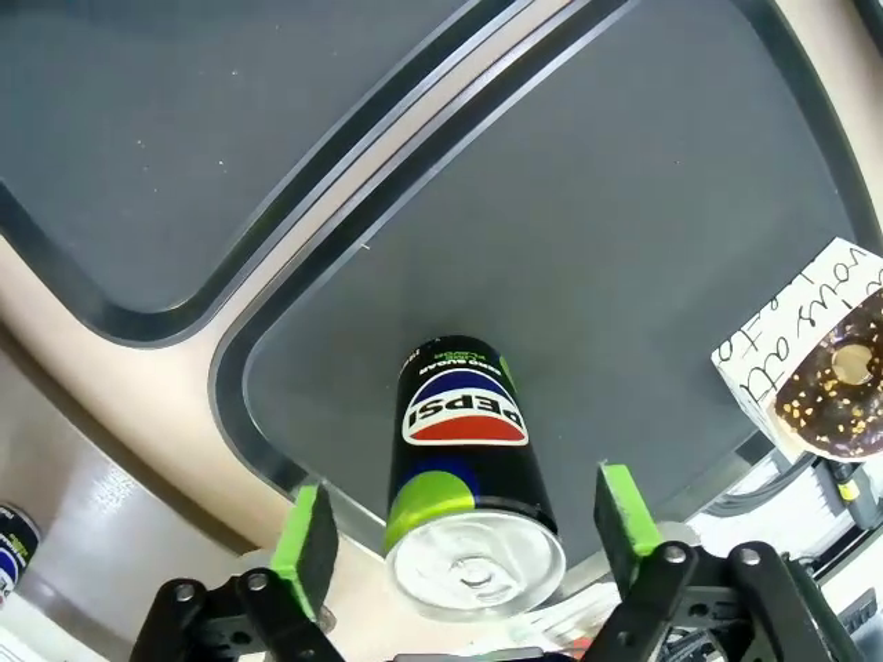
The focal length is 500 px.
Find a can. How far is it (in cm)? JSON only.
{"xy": [473, 548], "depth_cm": 13.0}
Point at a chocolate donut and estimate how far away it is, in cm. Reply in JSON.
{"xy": [829, 403], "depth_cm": 18.6}
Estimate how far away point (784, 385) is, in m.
0.199
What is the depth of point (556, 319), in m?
0.226
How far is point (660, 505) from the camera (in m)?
0.288
